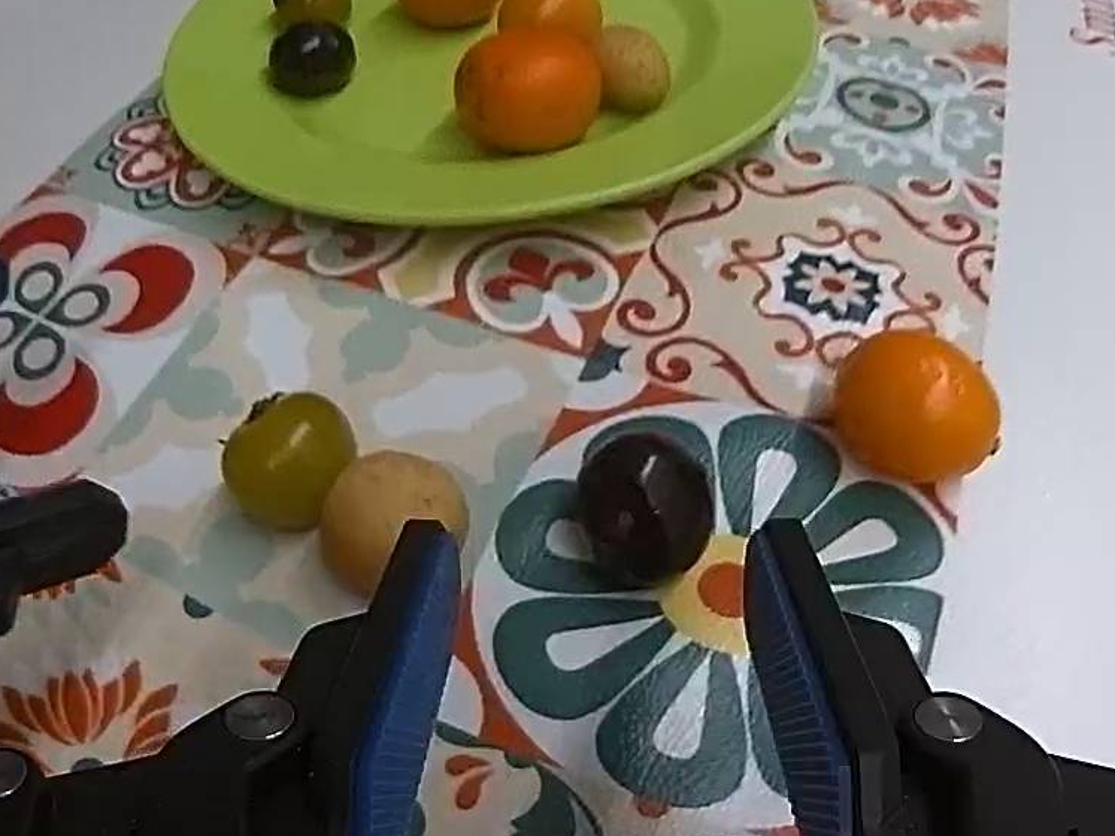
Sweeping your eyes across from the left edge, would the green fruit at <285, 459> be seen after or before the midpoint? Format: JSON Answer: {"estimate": "before"}
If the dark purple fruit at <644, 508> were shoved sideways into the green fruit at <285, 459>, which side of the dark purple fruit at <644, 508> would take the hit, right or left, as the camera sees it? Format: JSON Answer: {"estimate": "left"}
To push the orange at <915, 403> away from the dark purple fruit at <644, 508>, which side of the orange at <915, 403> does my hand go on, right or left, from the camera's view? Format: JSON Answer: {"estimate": "left"}
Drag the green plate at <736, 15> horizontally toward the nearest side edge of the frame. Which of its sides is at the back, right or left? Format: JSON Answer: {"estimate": "left"}
